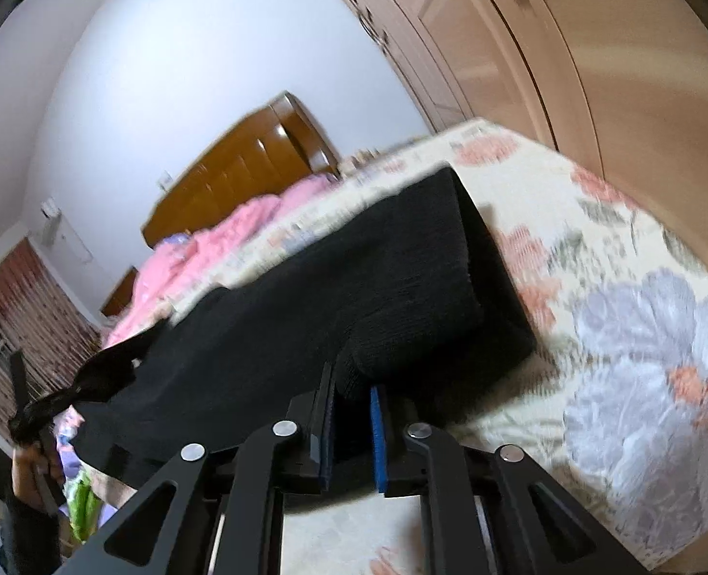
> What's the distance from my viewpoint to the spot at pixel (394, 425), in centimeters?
8.2 centimeters.
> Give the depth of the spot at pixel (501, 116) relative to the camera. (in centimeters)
33.9 centimeters.
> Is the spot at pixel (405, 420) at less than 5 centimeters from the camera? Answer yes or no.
No.
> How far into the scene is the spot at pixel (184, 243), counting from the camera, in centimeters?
178.0 centimeters.
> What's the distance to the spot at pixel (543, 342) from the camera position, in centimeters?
12.0 centimeters.
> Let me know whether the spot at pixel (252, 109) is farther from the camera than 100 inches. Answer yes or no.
No.
